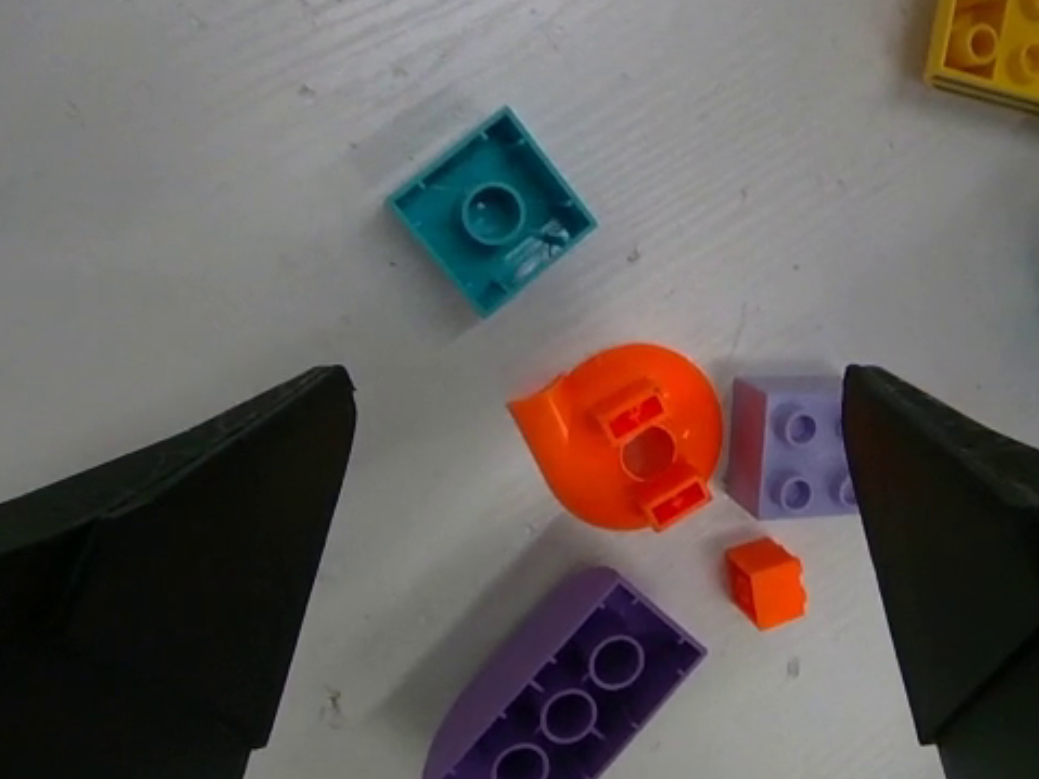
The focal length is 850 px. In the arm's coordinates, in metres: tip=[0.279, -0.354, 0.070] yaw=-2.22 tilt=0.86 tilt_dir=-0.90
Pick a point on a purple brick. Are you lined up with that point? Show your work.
Purple brick: pixel (582, 675)
Spot straight below the gripper: (536, 347)
Offset right in the picture ≈ 0.006 m
Offset up in the picture ≈ -0.074 m
Picture right, in the arm's axes = (cos(yaw), sin(yaw)) = (cos(-2.22), sin(-2.22)) = (-0.605, -0.797)
Picture up, in the arm's axes = (-sin(yaw), cos(yaw)) = (0.797, -0.605)
Move = offset right × picture right + offset up × picture up = 0.006 × (-0.605, -0.797) + (-0.074) × (0.797, -0.605) = (-0.063, 0.040) m
New position = tip + move = (0.279, -0.354) + (-0.063, 0.040) = (0.216, -0.314) m
Distance to move = √((-0.063)² + 0.040²) = 0.075 m
Lined up (within 0.02 m)? 0.075 ≥ 0.02, so no
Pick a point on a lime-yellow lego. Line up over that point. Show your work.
Lime-yellow lego: pixel (1035, 40)
Spot straight below the gripper: (536, 347)
Offset right in the picture ≈ 0.120 m
Offset up in the picture ≈ 0.073 m
Picture right, in the arm's axes = (cos(yaw), sin(yaw)) = (cos(-2.22), sin(-2.22)) = (-0.605, -0.797)
Picture up, in the arm's axes = (-sin(yaw), cos(yaw)) = (0.797, -0.605)
Move = offset right × picture right + offset up × picture up = 0.120 × (-0.605, -0.797) + 0.073 × (0.797, -0.605) = (-0.014, -0.140) m
New position = tip + move = (0.279, -0.354) + (-0.014, -0.140) = (0.265, -0.494) m
Distance to move = √((-0.014)² + (-0.140)²) = 0.141 m
Lined up already (within 0.02 m)? 0.141 ≥ 0.02, so no
